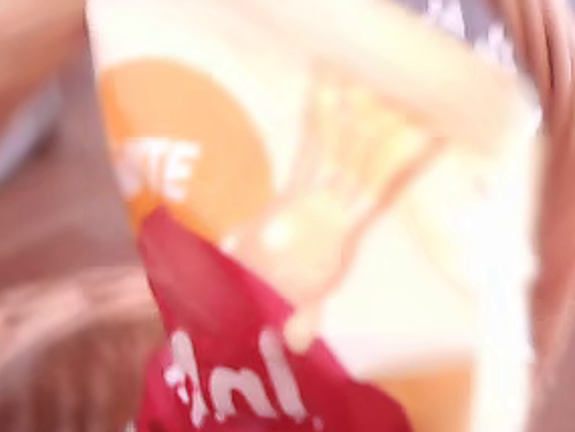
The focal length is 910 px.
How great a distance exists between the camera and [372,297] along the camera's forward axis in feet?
0.293

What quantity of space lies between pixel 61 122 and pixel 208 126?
0.522 m

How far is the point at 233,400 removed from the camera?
122mm

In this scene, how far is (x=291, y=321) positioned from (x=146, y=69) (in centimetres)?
3.4

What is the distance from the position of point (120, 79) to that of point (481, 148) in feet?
0.148

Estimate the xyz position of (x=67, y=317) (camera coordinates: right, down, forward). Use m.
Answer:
(-0.064, 0.030, 0.270)

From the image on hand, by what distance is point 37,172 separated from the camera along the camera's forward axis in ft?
1.803

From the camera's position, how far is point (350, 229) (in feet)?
0.301

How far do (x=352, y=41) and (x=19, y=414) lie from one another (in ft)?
0.673

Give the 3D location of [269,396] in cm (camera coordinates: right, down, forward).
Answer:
(-0.2, 2.2, 11.2)

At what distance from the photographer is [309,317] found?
0.094m

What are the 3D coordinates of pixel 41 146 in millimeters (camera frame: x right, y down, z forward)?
(-150, -42, 576)

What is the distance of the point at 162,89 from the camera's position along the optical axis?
10.6cm

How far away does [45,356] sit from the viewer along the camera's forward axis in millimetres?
267

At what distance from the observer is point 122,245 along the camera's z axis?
0.502m

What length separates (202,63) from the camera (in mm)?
102
